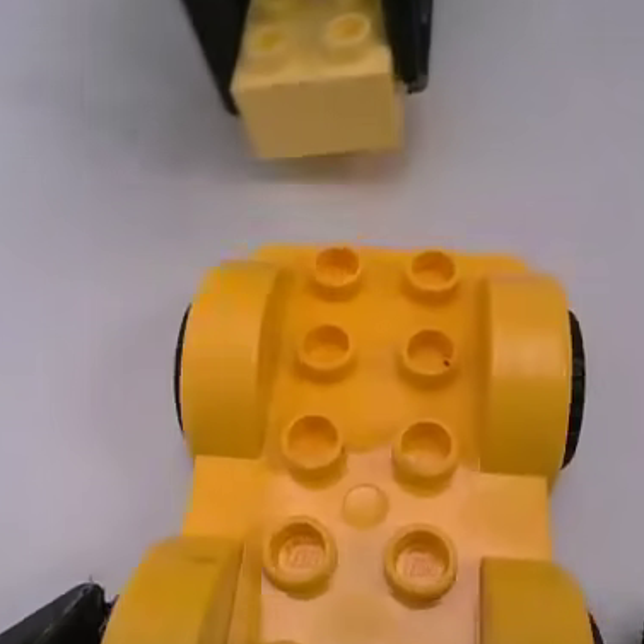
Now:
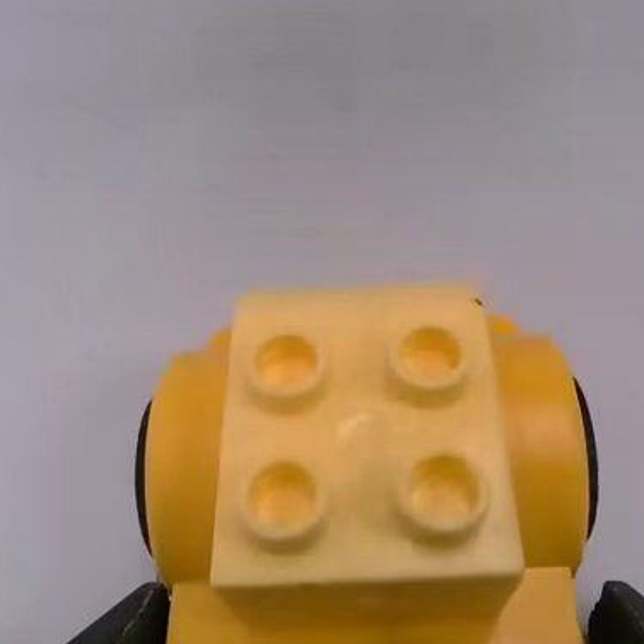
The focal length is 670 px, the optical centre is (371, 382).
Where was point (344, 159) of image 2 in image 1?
hidden
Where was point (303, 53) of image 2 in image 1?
hidden
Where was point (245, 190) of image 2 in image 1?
[175, 159]
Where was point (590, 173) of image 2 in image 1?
[500, 144]
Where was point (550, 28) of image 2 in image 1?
[484, 10]
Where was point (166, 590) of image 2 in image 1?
on the gripper
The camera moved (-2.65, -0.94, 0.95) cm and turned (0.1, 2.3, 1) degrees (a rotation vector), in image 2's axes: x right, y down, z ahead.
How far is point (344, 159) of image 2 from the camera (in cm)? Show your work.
In image 1: hidden, so can't triangulate
Depth ≈ 15.4 cm
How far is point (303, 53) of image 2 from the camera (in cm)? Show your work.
In image 1: hidden, so can't triangulate
Depth ≈ 17.5 cm
